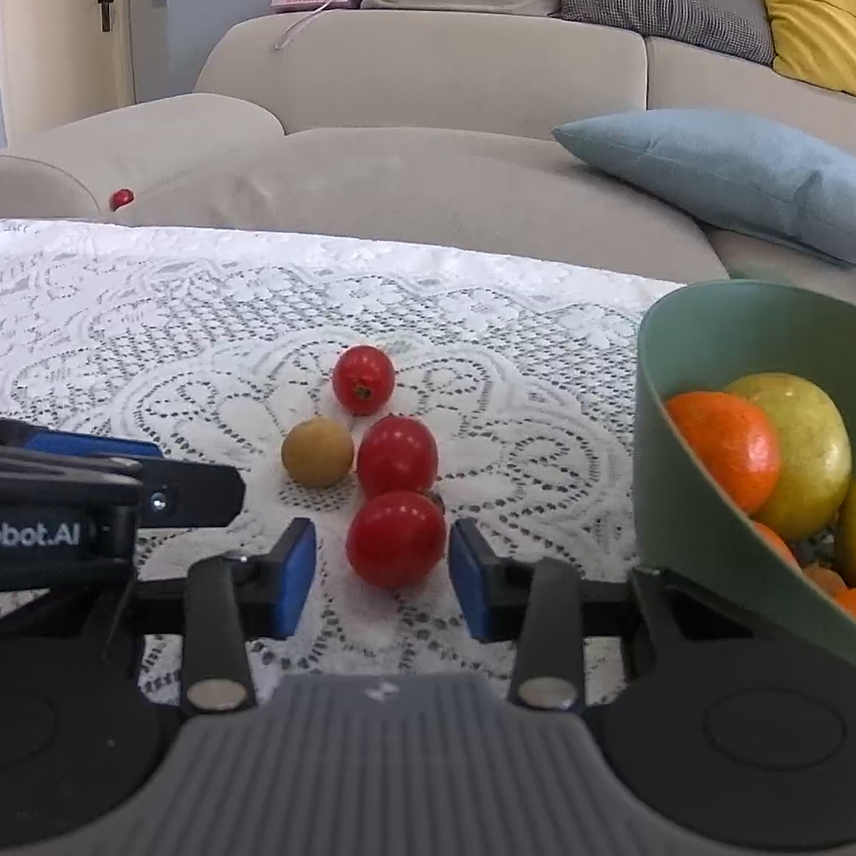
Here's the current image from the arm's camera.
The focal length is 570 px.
To place the green bowl at (690, 334) at the red tomato at (397, 534), would a person move it down or up in the picture? -> down
The green bowl at (690, 334) is the target. Which way does the tan fruit at (318, 449) have to move in the image to reach it, right or left? -> right
The red tomato at (397, 534) is the target. Which way does the green bowl at (690, 334) have to move in the image to reach it, right or left? -> left
Hey, quick question: would the tan fruit at (318, 449) be too wide for the gripper if the fingers open to 10 millimeters? Return a boolean. -> true
